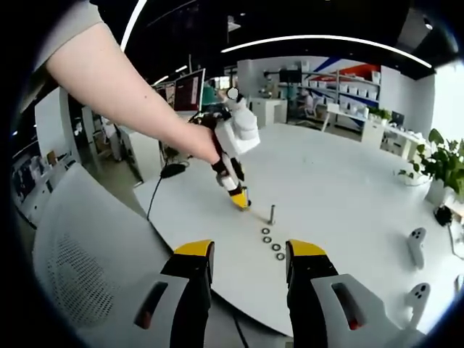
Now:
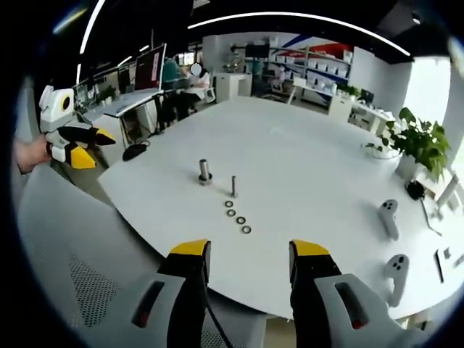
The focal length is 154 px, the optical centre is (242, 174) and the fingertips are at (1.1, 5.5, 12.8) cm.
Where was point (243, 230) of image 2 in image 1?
[278, 257]
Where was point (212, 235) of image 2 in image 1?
[244, 259]
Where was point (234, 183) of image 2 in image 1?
[273, 212]
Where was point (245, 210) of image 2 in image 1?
[280, 237]
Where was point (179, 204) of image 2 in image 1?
[216, 227]
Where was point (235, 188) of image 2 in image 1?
[273, 216]
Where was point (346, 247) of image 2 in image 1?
[372, 277]
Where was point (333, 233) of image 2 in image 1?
[361, 263]
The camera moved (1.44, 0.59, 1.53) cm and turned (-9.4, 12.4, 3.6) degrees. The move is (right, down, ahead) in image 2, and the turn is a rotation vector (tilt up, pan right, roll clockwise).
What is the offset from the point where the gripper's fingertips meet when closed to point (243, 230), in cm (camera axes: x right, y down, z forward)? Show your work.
Same point in image 1: (278, 257)
Lens distortion: too large to triangulate
Estimated depth ≈ 29.0 cm
Right of the camera ≈ 0.2 cm
Down from the camera ≈ 10.9 cm
From the fingertips = (right, down, depth) − fingertips = (0.2, 10.9, 29.0) − (1.1, 5.5, 12.8) = (-0.9, 5.4, 16.2) cm
Between the fingers? no
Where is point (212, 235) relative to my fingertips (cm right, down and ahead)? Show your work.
Same point in image 1: (244, 259)
Lens distortion: too large to triangulate
Estimated depth ≈ 27.9 cm
Right of the camera ≈ -6.0 cm
Down from the camera ≈ 11.7 cm
From the fingertips = (right, down, depth) − fingertips = (-6.0, 11.7, 27.9) − (1.1, 5.5, 12.8) = (-7.1, 6.2, 15.1) cm
Between the fingers? no
